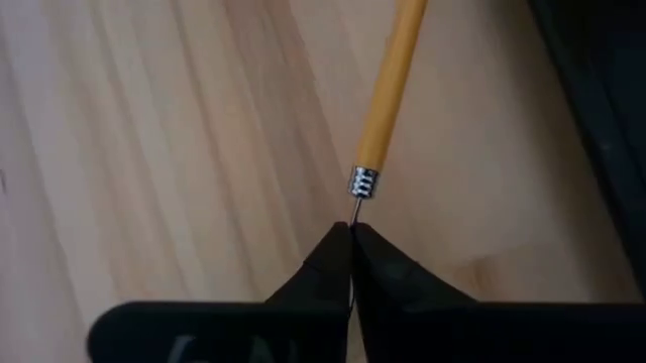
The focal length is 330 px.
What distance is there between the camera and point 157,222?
0.149 m

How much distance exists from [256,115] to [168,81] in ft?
0.158

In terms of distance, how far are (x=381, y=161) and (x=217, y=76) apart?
0.090m

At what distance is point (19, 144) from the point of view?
16.7 centimetres

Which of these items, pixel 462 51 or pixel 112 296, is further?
pixel 112 296

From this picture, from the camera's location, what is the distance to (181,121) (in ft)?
0.488

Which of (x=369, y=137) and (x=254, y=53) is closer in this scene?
(x=369, y=137)

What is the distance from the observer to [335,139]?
134 mm

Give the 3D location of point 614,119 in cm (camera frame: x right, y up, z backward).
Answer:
(8.7, 2.0, -9.8)

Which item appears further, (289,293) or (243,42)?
(243,42)

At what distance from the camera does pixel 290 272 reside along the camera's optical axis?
13.6 centimetres

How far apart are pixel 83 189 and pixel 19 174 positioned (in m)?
0.040

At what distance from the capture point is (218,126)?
0.475ft

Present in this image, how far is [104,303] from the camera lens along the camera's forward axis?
0.153 meters

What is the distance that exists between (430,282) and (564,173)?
0.085 meters

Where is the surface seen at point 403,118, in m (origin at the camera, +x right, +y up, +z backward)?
(0.031, 0.026, -0.129)

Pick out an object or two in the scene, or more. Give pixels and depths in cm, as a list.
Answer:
- spoon (389,91): 10.0 cm

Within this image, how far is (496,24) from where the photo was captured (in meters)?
0.123
